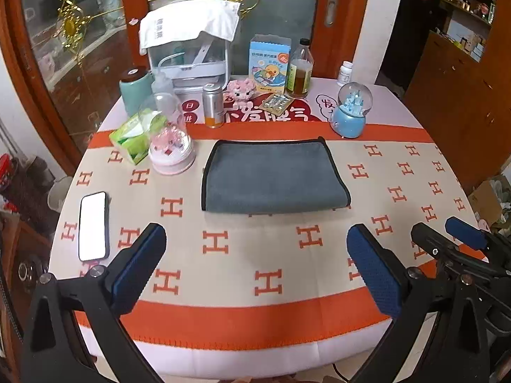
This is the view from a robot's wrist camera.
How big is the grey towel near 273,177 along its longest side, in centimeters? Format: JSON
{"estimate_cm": 29.7}
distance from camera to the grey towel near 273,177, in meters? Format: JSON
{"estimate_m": 0.454}
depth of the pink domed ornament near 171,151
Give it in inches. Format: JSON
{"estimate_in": 17.3}
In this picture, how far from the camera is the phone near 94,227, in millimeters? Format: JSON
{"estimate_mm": 346}
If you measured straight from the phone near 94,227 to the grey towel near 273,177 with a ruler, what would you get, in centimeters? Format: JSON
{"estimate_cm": 40.1}
